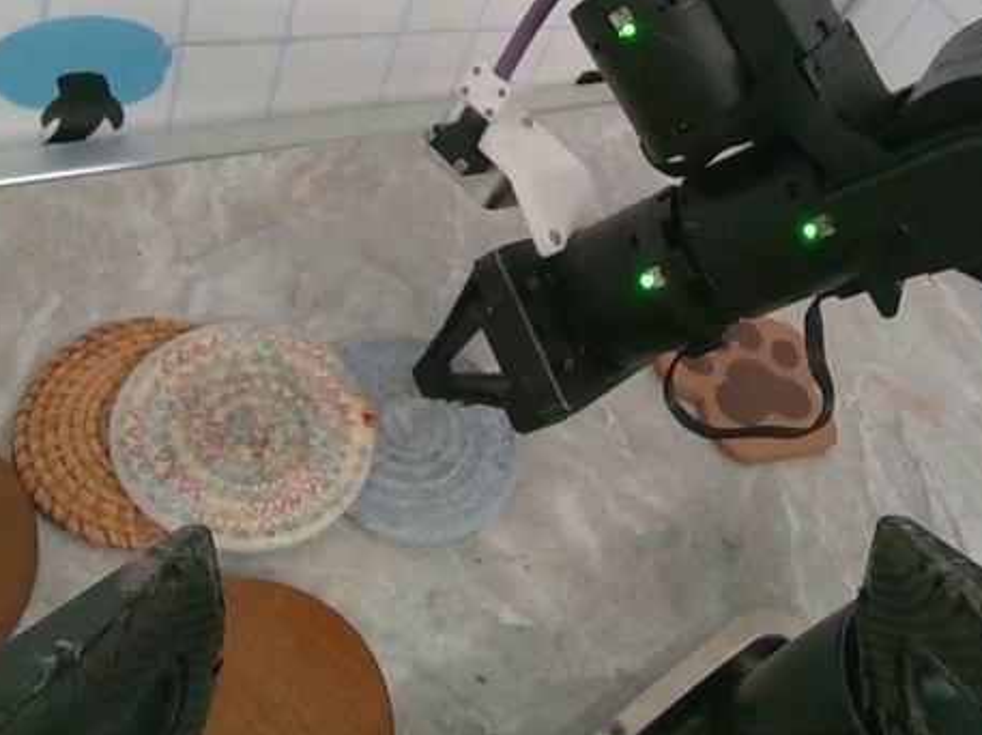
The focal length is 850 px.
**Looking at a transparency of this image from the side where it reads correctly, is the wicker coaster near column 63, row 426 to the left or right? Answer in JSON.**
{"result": "left"}

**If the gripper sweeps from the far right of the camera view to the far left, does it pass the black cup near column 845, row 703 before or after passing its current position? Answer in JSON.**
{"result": "before"}

